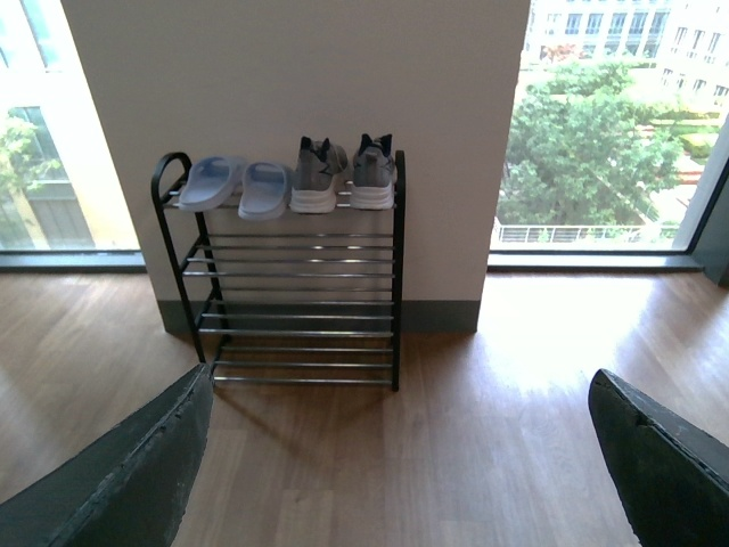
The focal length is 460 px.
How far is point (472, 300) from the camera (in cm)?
127.4
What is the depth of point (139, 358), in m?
1.23
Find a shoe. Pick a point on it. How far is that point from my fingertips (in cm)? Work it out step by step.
Where the fingertips would meet: pixel (400, 380), depth ≈ 10.0 cm
Shoe: pixel (373, 188), depth ≈ 85.7 cm
Ahead = object depth − fingertip depth = 85.7 − 10.0 = 75.7 cm
Right of the fingertips ≈ 0.7 cm
Down from the fingertips ≈ -19.3 cm
Distance = √(ahead² + right² + down²) = √(75.7² + 0.7² + (-19.3)²) = 78.1 cm
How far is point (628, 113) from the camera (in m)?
1.40
